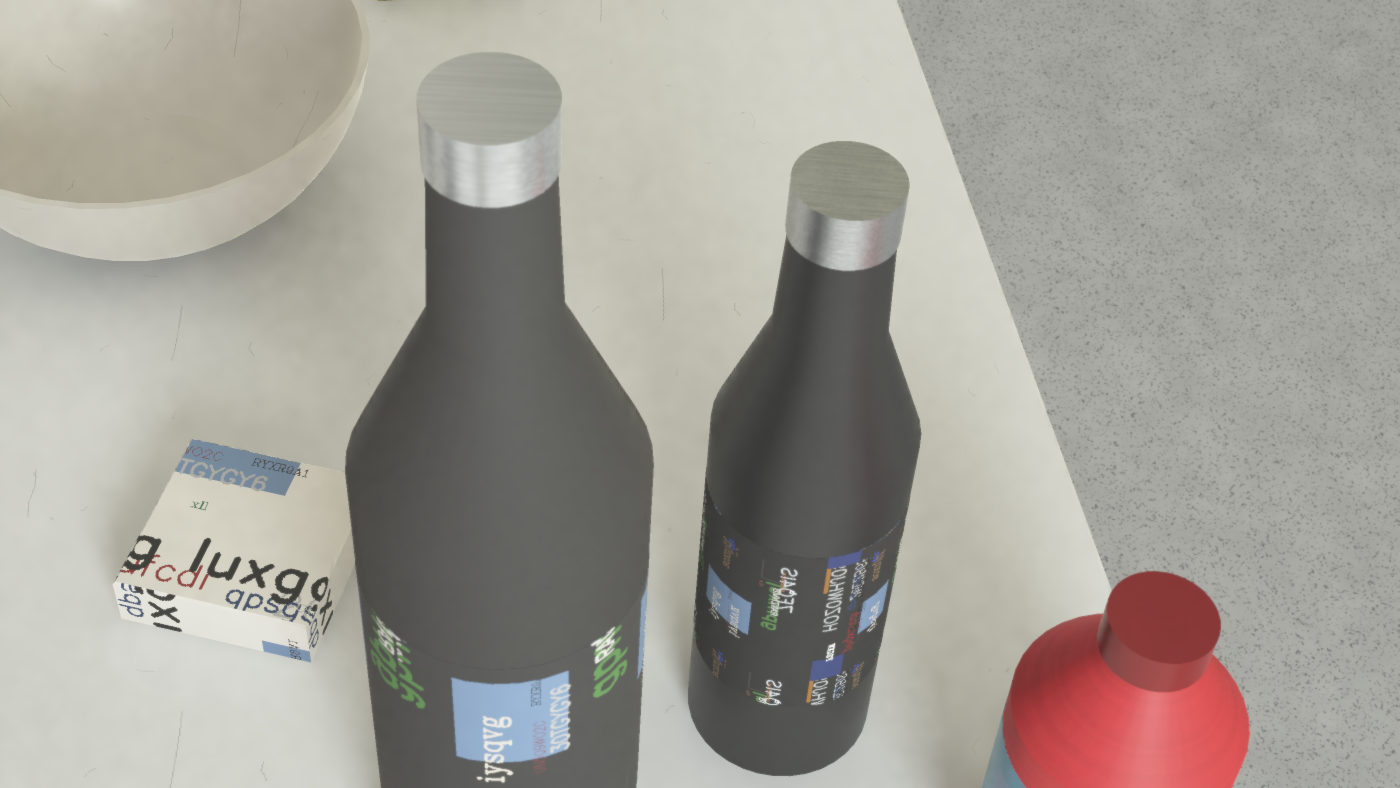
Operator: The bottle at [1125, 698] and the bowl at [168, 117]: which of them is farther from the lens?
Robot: the bowl
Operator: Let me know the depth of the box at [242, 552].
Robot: 70.1cm
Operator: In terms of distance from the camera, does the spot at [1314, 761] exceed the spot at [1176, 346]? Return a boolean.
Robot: false
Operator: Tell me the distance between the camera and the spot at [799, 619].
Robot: 61.4cm
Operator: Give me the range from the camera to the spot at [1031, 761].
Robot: 57.1cm
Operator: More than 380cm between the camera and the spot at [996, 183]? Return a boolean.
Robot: false
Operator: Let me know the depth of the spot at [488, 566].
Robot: 49.1cm
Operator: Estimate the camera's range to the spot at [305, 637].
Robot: 68.7cm
